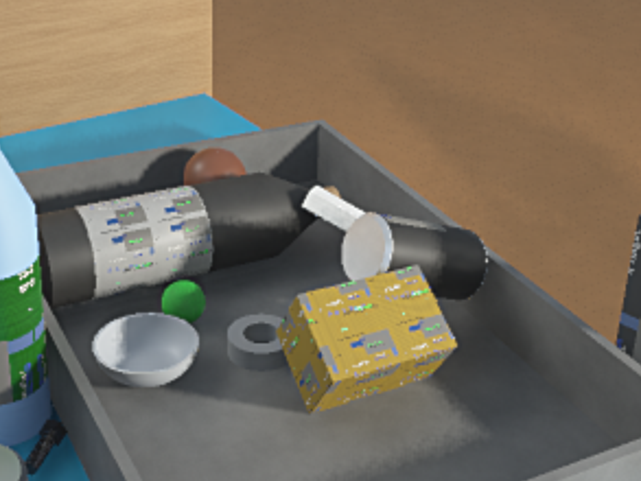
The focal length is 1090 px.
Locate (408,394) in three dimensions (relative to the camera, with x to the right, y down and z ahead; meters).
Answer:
(0.073, 0.129, 0.935)

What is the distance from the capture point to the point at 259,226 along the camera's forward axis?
1.061 meters

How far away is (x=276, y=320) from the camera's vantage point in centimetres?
99.0

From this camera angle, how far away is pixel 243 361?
95.4 centimetres

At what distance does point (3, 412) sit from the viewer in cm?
84.6

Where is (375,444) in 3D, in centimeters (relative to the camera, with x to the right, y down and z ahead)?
(4.3, 16.0, 87.8)

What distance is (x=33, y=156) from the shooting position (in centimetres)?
131.7

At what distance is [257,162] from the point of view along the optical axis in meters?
1.233

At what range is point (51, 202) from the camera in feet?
3.717

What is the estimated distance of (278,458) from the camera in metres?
0.860

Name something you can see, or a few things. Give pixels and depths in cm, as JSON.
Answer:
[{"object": "can", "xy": [418, 245], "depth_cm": 94.0}]
